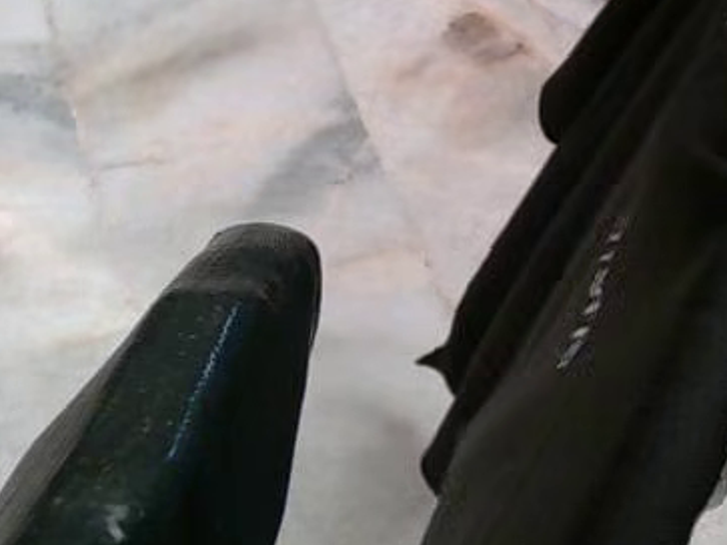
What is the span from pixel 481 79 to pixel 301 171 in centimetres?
29.0

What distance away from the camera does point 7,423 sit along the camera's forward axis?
0.804m

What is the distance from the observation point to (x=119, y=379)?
6.8 centimetres

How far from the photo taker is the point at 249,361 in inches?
2.78

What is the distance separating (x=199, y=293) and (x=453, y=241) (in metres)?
0.891

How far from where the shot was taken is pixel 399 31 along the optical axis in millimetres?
1077

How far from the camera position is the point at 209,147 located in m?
0.959

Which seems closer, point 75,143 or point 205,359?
point 205,359

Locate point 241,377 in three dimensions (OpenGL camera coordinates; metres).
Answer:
(-0.010, -0.009, -0.069)

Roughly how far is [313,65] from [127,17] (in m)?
0.231

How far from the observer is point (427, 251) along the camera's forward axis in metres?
0.947

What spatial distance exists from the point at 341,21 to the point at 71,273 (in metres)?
0.473

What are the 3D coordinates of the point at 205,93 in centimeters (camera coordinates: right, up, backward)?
(-18.8, 21.7, -98.7)

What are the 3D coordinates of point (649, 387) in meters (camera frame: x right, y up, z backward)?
(0.025, -0.010, -0.069)

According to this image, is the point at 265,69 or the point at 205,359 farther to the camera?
the point at 265,69

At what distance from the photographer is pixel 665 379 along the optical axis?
6.9cm

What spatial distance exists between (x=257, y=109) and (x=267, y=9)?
15.7 centimetres

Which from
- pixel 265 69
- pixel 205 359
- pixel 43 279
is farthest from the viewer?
pixel 265 69

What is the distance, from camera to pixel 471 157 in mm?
1012

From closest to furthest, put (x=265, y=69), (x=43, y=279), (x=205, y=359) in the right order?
1. (x=205, y=359)
2. (x=43, y=279)
3. (x=265, y=69)

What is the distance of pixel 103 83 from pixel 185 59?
0.099 metres

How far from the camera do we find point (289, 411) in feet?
0.274

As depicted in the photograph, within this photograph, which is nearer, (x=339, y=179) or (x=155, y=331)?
(x=155, y=331)
